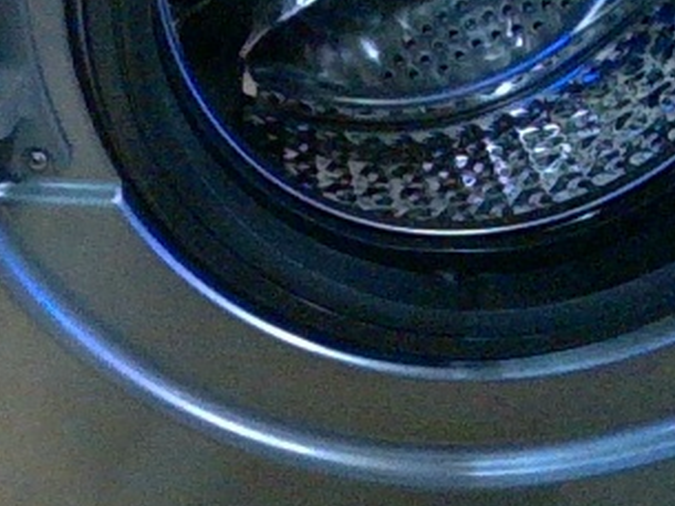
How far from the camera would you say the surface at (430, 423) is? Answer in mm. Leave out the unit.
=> 509
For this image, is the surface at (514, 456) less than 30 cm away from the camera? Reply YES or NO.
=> NO.
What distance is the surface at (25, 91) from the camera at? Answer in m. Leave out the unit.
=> 0.374
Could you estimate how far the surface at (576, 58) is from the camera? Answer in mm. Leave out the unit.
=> 765
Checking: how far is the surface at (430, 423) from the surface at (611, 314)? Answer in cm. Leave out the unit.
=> 11.4
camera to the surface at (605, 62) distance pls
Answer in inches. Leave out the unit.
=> 28.8
